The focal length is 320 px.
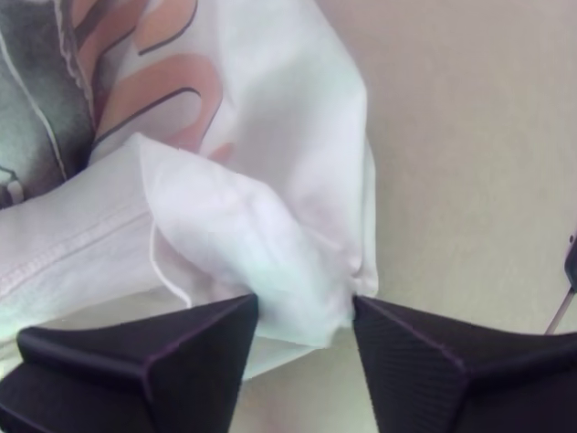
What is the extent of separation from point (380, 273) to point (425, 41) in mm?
133

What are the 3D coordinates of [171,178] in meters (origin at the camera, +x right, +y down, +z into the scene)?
(-0.040, -0.013, 0.102)

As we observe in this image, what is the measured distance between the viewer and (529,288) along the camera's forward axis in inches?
7.32

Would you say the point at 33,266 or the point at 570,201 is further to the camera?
the point at 570,201

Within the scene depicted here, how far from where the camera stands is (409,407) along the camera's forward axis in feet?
0.182

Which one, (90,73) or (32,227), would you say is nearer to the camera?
(32,227)

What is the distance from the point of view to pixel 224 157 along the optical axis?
0.120 meters

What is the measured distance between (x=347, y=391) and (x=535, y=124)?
0.731ft

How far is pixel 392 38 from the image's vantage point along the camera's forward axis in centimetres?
14.2

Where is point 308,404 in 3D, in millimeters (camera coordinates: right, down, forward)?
(11, 114, 168)

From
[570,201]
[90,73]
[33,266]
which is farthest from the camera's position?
[570,201]

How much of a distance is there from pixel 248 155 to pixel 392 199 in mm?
78

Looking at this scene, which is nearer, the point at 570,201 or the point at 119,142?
the point at 119,142

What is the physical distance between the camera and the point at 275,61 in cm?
10.9

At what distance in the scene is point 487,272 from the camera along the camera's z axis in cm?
17.4

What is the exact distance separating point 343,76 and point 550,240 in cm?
21.1

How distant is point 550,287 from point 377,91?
0.721 feet

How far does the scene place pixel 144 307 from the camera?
131mm

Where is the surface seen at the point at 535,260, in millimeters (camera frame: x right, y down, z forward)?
(186, 33, 183)

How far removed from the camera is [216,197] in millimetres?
99

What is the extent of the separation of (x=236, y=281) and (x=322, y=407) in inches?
4.78

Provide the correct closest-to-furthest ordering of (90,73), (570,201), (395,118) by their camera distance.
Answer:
(90,73) → (395,118) → (570,201)

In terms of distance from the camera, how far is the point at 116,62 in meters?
0.120
